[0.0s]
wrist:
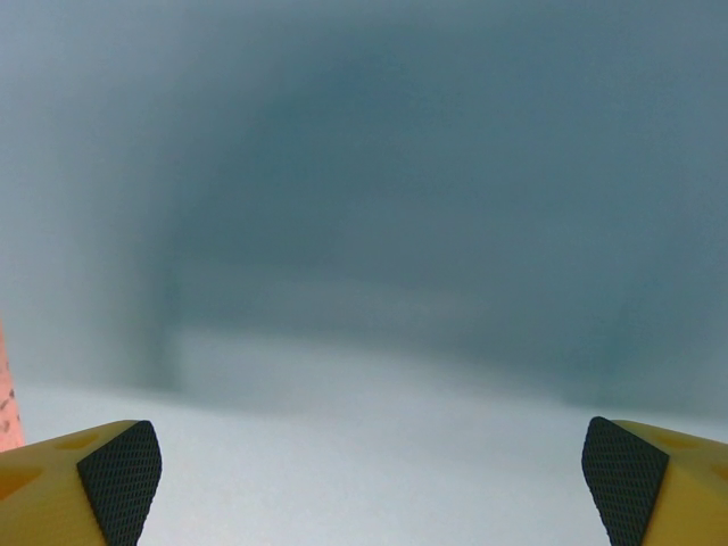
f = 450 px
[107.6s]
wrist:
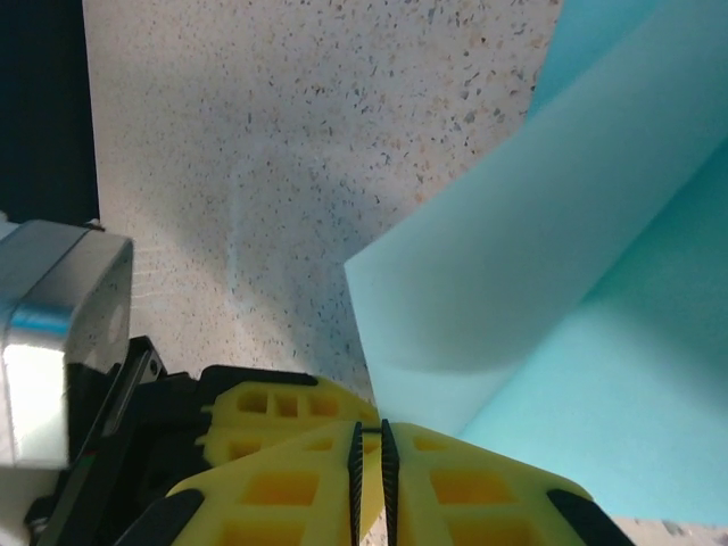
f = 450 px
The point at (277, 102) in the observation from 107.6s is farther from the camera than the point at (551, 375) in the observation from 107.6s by 8.7 cm.
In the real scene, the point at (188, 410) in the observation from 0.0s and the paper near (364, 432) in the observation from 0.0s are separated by 4.4 cm, point to point.
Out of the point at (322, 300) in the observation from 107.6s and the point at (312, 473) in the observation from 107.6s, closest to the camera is the point at (312, 473) in the observation from 107.6s.
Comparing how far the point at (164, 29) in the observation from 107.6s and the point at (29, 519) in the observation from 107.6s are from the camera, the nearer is the point at (29, 519) in the observation from 107.6s.
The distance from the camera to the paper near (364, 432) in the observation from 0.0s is 11.0 cm.
